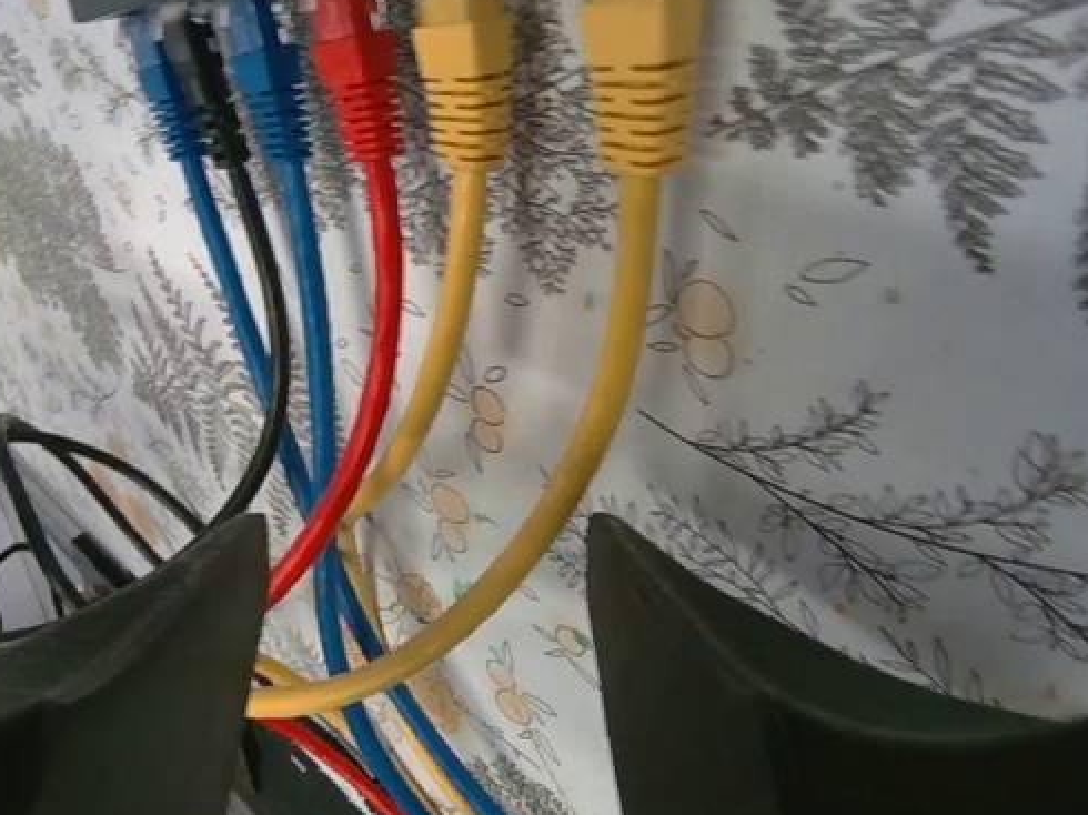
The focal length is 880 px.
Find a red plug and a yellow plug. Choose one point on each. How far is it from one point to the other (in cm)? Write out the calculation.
Red plug: at (356, 56), depth ~ 14.5 cm
Yellow plug: at (642, 12), depth ~ 10.5 cm
Gap in the image plane ~ 4.0 cm
Depth gap = 14.5 - 10.5 = 4.0 cm
Total distance = sqrt(gap in the image plane**2 + depth gap**2) = sqrt(4.0**2 + 4.0**2) = 5.7 cm
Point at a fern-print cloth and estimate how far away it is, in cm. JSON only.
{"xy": [880, 434], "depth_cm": 12.3}
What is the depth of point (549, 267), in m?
0.16
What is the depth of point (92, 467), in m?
0.46
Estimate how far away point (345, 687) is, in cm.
16.5
